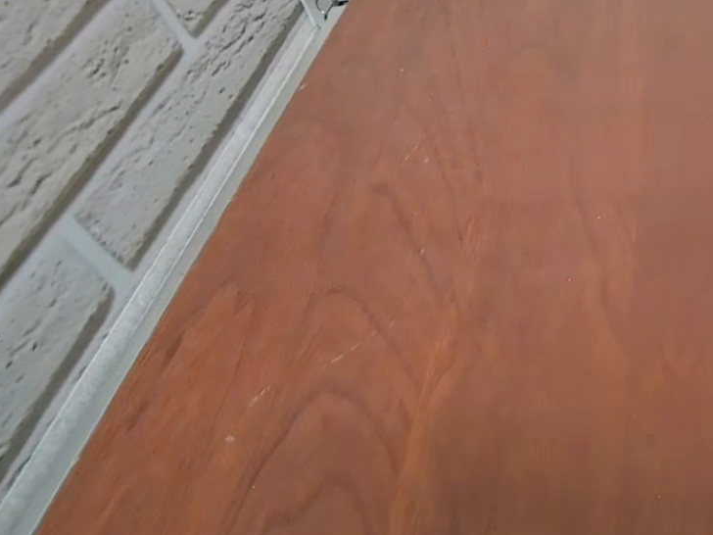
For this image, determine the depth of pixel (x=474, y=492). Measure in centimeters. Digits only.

19

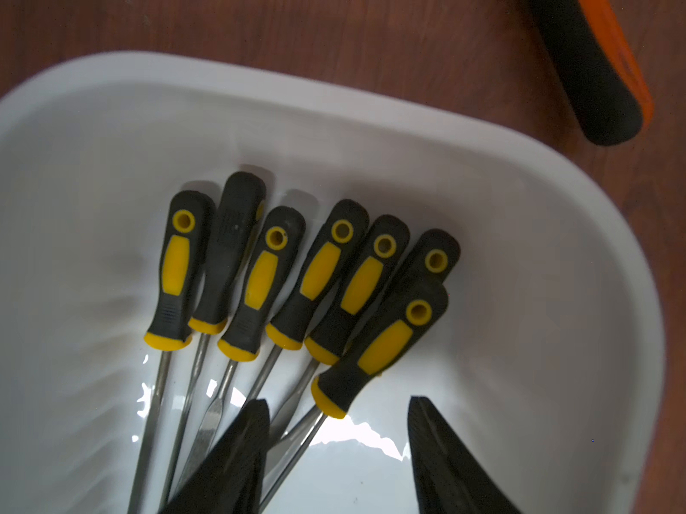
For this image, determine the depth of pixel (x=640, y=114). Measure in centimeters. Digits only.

10

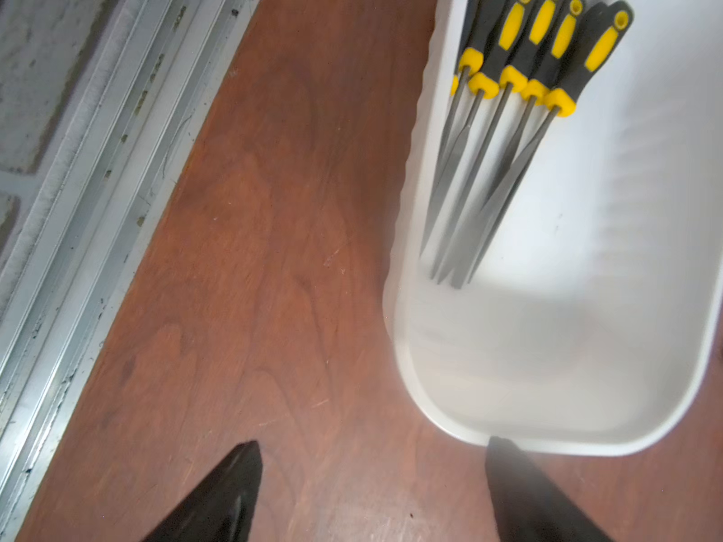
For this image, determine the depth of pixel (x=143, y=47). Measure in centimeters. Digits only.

18

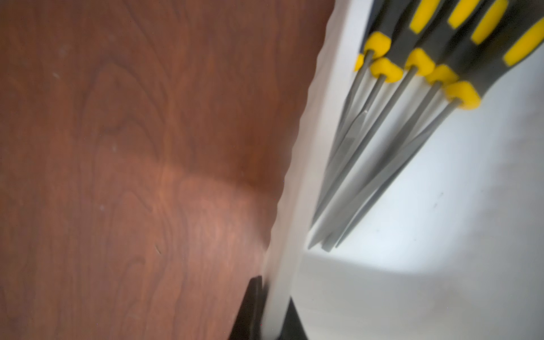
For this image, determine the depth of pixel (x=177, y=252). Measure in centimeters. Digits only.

14

